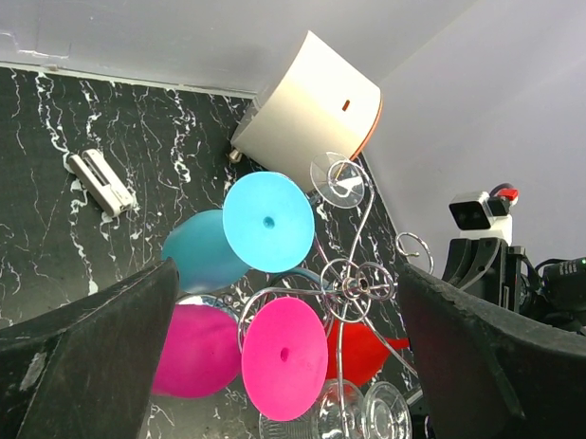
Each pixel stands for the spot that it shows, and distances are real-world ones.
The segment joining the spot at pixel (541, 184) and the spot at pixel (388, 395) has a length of 66.5 cm.
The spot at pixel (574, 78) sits 69.1 cm from the camera.
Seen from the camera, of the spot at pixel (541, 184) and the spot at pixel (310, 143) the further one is the spot at pixel (541, 184).
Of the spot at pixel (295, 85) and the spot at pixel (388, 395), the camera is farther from the spot at pixel (295, 85).
